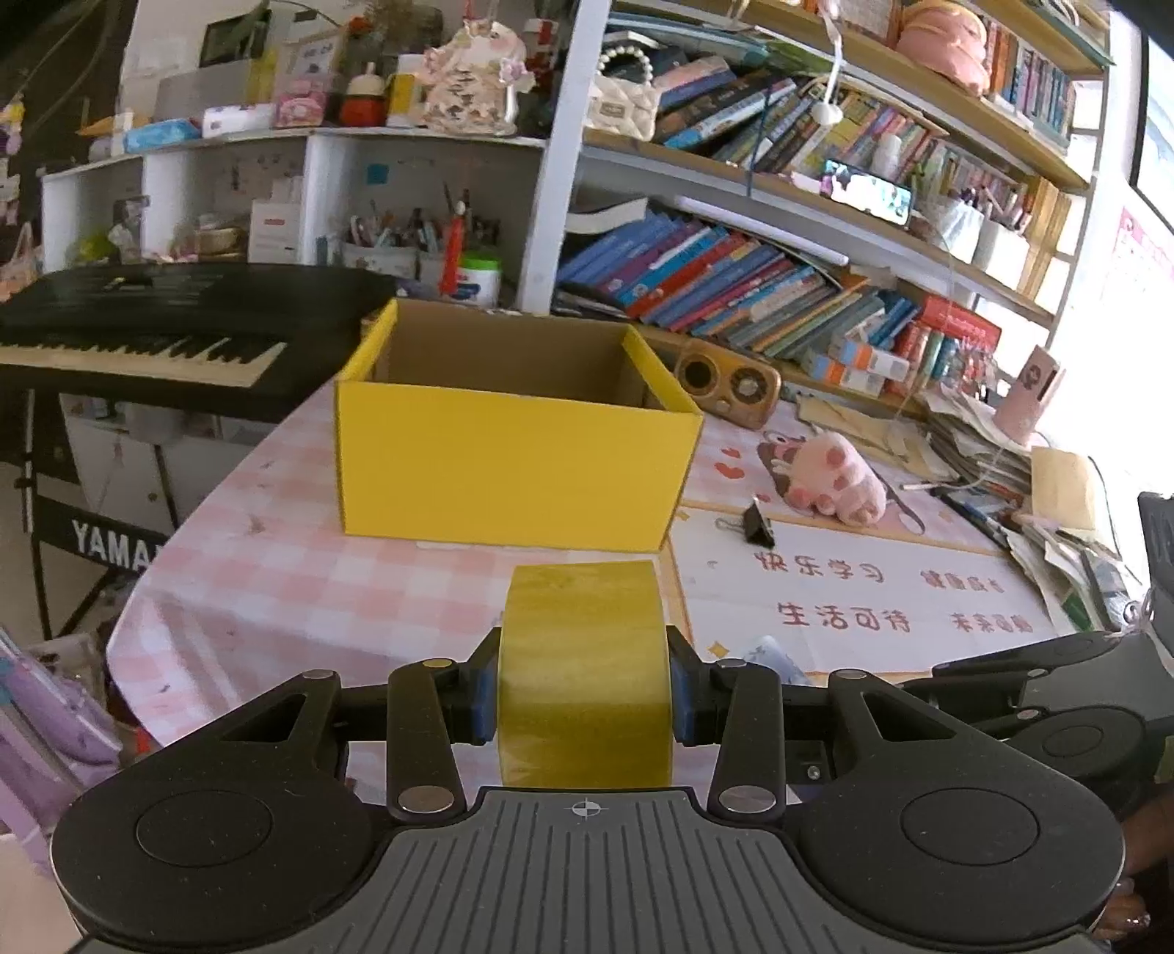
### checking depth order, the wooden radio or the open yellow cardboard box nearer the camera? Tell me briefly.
The open yellow cardboard box is the nearer one.

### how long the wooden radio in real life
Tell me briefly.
Looks like 0.136 m.

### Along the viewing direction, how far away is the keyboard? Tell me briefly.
About 0.560 m.

